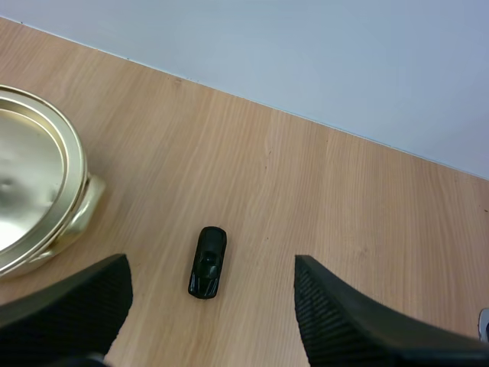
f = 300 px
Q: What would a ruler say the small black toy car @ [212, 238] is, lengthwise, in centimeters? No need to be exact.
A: 7
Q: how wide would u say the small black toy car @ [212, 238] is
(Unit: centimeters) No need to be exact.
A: 3
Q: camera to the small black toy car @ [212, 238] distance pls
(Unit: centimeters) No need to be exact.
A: 29
